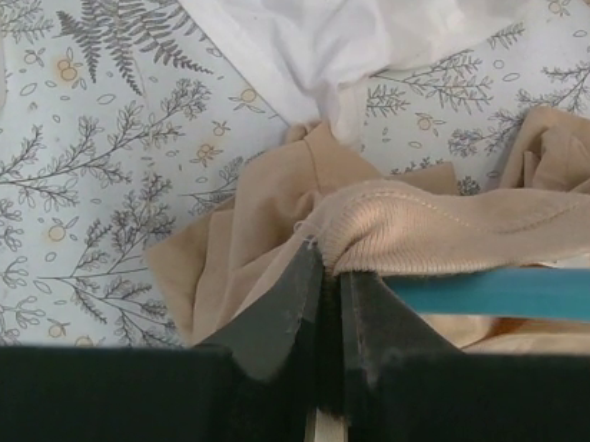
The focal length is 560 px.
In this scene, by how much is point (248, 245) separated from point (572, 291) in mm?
183

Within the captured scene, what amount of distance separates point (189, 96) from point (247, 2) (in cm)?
6.7

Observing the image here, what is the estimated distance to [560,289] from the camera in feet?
0.388

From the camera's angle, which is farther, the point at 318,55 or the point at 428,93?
the point at 428,93

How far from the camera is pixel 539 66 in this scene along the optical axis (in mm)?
334

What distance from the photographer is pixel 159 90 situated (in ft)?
1.093

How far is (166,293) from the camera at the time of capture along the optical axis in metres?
0.317

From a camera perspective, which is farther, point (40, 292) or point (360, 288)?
point (40, 292)

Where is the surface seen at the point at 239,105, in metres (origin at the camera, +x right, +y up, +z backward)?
(-0.033, 0.069, -0.333)

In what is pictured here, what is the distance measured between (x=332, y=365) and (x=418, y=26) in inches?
10.26

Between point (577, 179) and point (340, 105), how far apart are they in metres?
0.138

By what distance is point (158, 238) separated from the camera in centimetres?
32.9

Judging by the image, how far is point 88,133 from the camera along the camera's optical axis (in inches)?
13.06

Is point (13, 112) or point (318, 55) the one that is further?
point (13, 112)

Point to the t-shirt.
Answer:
[552,210]

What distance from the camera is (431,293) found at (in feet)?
0.424

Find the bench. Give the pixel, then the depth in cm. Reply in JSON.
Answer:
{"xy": [50, 189], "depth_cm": 33.0}

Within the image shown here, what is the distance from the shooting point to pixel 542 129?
31.6cm

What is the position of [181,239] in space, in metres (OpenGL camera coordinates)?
(-0.063, -0.010, -0.319)
